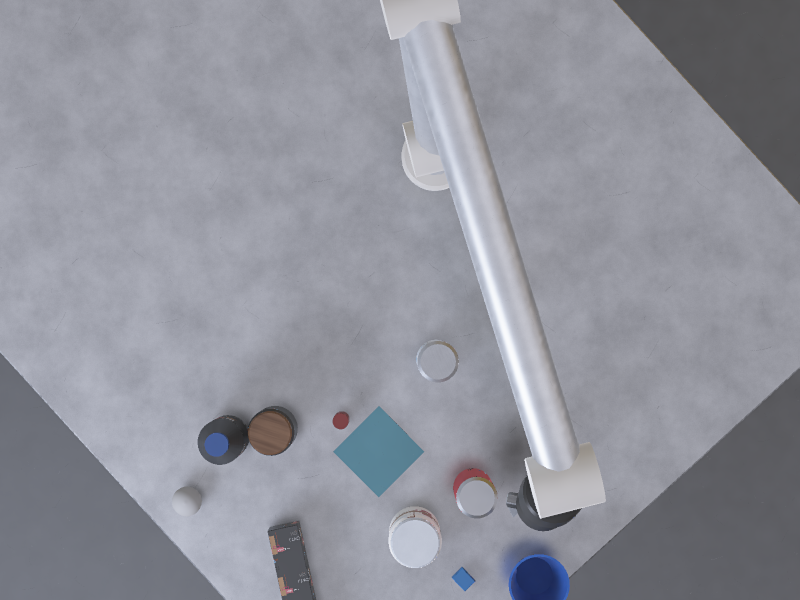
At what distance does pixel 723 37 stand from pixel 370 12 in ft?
2.917

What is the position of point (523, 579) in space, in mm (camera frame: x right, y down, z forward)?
(167, 377, 2297)

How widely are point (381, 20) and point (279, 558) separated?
2.413 feet

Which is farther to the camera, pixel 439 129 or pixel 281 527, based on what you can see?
pixel 281 527

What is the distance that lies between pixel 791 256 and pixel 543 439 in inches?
24.23

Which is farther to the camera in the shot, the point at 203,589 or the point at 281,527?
the point at 203,589

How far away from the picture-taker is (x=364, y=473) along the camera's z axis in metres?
2.300

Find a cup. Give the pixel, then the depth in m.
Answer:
(539, 579), 2.297 m

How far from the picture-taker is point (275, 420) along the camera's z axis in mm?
2204

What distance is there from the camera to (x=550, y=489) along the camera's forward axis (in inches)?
73.55

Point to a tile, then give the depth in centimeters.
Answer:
(378, 451), 230.1 centimeters

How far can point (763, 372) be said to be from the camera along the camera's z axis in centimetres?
230.4

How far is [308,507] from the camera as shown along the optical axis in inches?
90.65

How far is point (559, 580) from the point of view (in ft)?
7.421

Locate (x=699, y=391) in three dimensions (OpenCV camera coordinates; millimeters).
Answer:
(405, 124, 2304)

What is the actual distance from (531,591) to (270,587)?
13.87 inches

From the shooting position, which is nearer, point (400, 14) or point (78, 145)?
point (400, 14)

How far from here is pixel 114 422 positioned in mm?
2304

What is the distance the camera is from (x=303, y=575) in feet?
7.398
